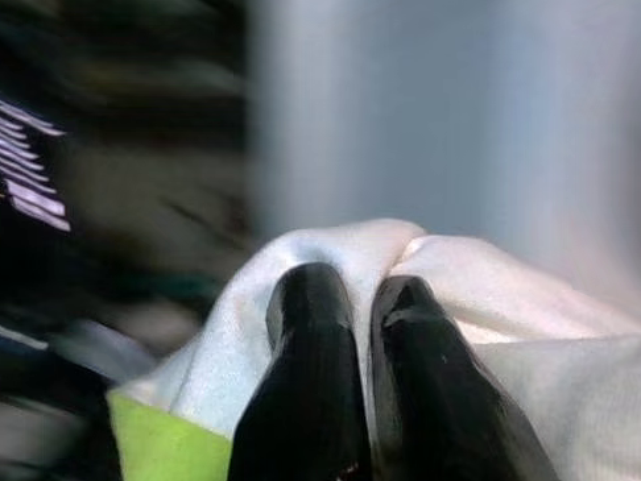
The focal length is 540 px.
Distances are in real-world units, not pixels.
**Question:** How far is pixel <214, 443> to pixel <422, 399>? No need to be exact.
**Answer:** 39 mm.

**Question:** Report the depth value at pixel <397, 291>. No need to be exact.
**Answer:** 94 mm.

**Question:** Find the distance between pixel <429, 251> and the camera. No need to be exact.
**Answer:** 110 mm.

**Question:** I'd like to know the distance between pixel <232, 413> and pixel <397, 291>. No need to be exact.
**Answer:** 36 mm.

